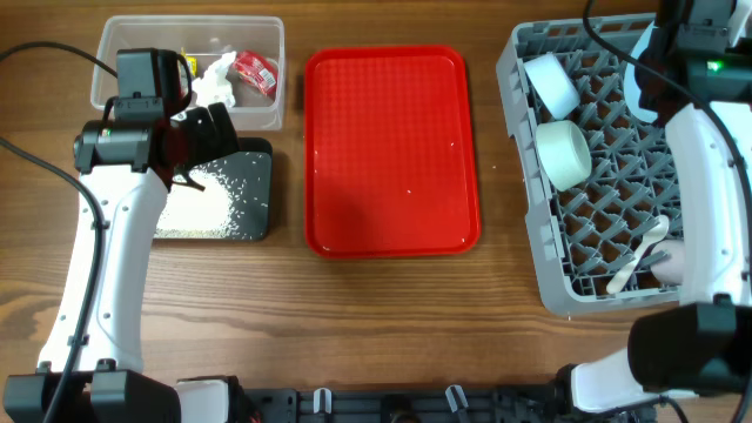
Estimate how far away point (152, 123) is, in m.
0.491
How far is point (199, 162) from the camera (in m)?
0.672
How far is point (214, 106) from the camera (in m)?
0.692
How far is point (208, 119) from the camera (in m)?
0.667
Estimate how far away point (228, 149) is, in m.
0.695
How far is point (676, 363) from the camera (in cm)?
42.6
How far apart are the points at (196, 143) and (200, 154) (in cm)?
2.0
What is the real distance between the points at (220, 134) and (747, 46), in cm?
61.6
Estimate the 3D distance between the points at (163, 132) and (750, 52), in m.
0.611
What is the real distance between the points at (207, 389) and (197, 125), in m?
0.319
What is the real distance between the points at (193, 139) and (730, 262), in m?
0.553
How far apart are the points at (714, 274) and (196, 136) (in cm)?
56.5
